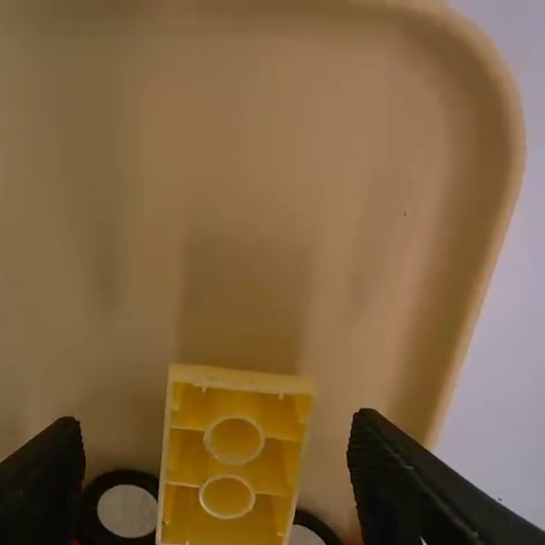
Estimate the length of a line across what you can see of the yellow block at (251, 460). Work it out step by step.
Real size: about 3.1 cm
Edges: (163, 453), (299, 464)
Apparent size = sqrt((299 - 163)^2 + (464 - 453)^2) = 136 px
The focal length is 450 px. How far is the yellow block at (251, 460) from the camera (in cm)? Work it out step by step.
Depth = focal length * real size / apparent size = 450 * 3.1 / 136 = 10.3 cm
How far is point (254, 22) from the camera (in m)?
0.092
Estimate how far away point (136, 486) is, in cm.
12.1
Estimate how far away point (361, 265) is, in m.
0.108
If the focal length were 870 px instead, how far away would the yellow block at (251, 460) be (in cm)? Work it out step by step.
Depth = focal length * real size / apparent size = 870 * 3.1 / 136 = 19.8 cm
